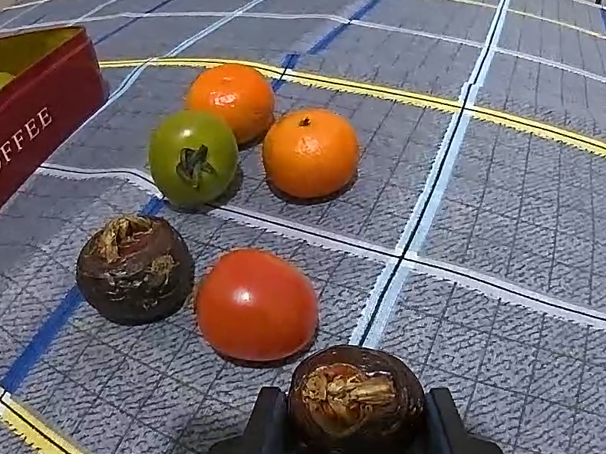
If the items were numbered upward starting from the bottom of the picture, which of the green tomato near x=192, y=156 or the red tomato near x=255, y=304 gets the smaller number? The red tomato
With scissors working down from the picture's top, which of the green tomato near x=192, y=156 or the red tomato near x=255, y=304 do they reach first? The green tomato
